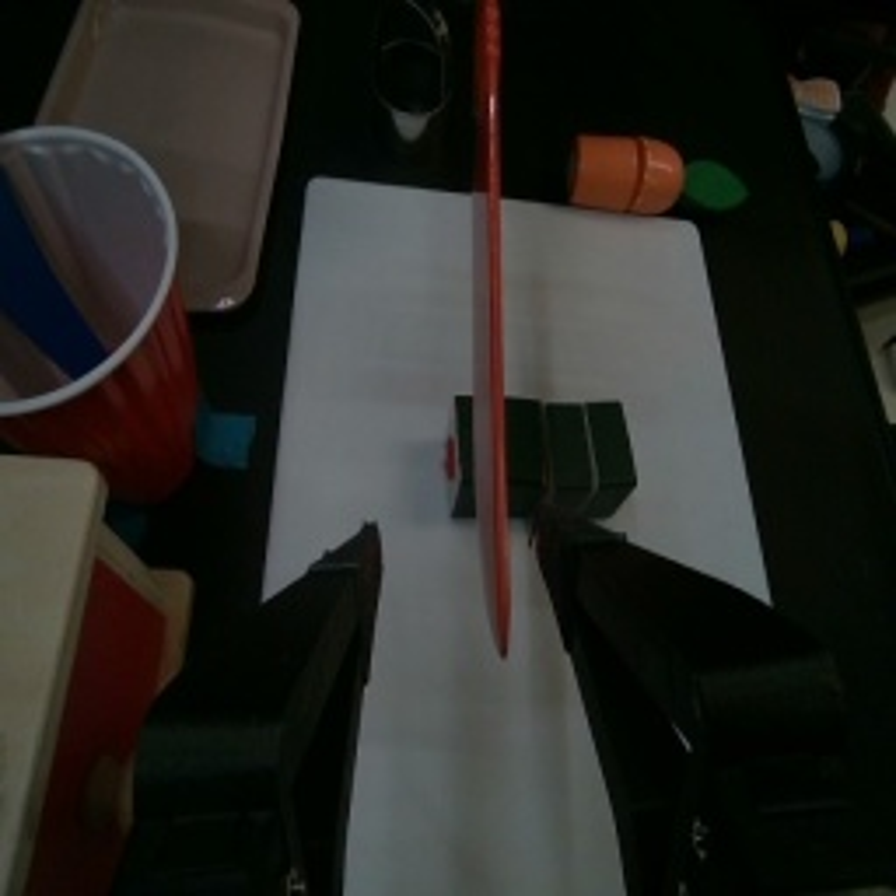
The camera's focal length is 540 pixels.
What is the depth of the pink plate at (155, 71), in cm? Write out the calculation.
Actual span ≈ 16.6 cm
Edges: (36, 122), (278, 162)
Span in pixels = √((278 − 36)² + (162 − 122)²) = 245 px
Distance = focal length × actual span / span in pixels = 540 × 16.6 / 245 = 36.6 cm
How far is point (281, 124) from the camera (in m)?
0.398
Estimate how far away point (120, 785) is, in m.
0.212
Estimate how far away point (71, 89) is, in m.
0.387
